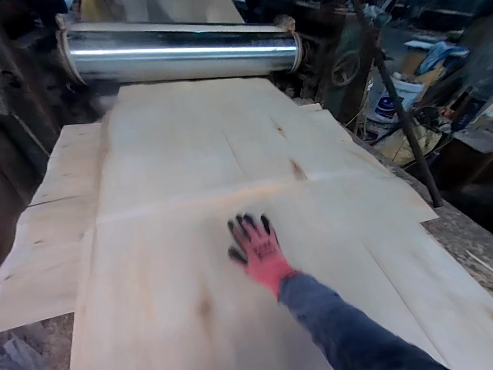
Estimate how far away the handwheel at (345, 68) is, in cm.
114.4
